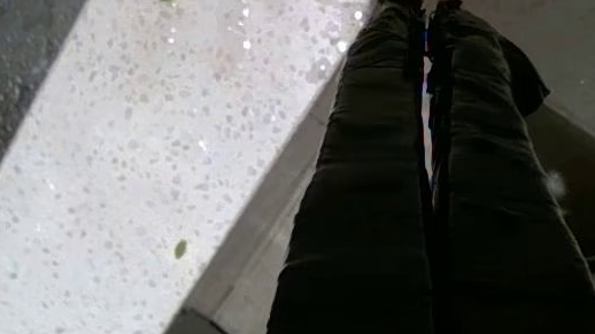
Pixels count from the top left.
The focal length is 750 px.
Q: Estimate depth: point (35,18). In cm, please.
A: 54.2 cm
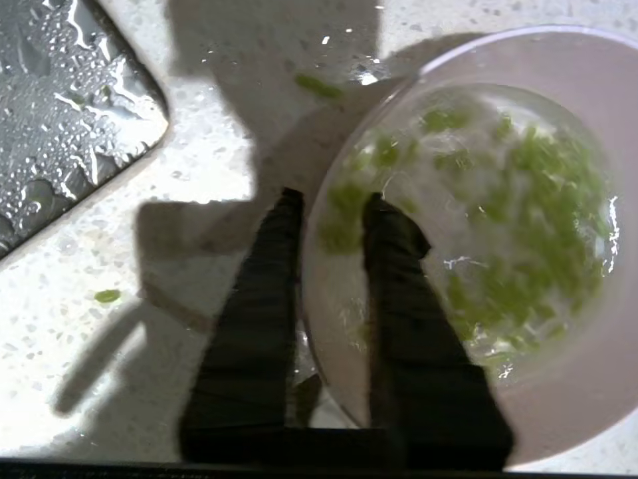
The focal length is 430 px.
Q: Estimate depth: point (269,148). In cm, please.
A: 16.2 cm
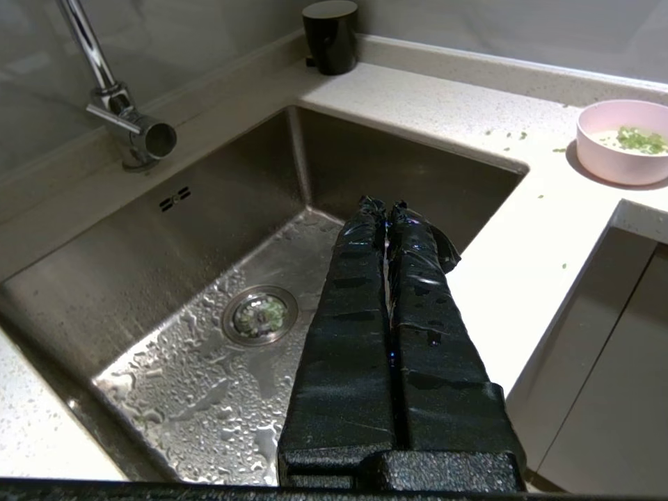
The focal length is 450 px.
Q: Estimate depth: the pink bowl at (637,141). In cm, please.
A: 51.7 cm
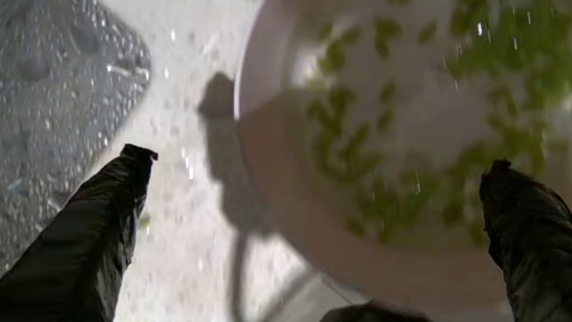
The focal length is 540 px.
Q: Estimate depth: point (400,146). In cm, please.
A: 18.9 cm
